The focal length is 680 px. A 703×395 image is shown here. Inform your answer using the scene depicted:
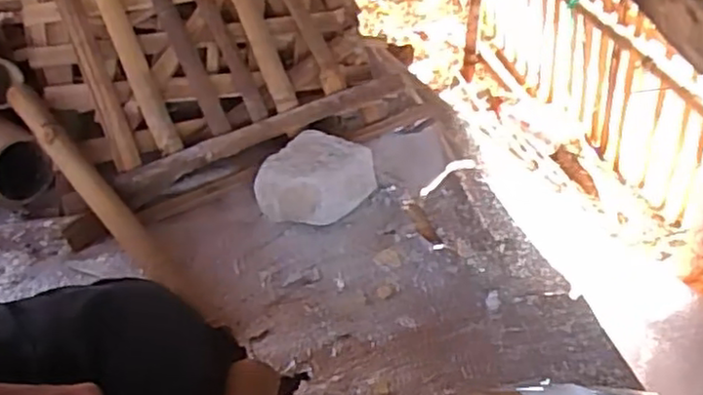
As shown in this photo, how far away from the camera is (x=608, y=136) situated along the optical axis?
1.894 metres

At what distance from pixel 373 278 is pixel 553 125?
1347 millimetres

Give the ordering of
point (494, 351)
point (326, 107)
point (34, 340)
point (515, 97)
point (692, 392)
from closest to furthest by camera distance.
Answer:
1. point (34, 340)
2. point (494, 351)
3. point (326, 107)
4. point (692, 392)
5. point (515, 97)

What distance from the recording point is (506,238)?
0.897 meters

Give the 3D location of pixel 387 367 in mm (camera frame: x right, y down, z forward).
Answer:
(40, 188, 751)

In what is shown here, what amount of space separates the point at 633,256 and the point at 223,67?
0.950m

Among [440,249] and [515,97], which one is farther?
[515,97]

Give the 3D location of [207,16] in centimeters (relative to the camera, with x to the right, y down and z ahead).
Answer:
(-22.8, -28.8, 108.6)

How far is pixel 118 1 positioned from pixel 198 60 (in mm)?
169

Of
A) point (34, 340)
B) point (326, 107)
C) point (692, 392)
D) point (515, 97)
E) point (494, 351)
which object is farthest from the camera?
point (515, 97)

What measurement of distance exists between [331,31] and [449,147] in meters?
0.268

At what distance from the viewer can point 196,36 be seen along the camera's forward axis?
107.9 cm

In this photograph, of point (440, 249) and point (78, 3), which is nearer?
point (440, 249)

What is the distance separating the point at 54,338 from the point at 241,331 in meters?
0.227

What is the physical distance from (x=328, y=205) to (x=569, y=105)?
1366 millimetres

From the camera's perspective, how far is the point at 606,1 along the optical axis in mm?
1757

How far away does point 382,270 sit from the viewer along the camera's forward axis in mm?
860

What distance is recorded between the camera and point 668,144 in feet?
5.593

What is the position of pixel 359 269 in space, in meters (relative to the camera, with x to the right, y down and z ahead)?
(0.011, 0.092, 0.864)

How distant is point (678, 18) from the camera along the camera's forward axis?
3.987 ft

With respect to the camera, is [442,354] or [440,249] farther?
[440,249]

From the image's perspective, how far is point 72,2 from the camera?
3.521 ft

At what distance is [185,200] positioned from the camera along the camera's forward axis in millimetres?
964
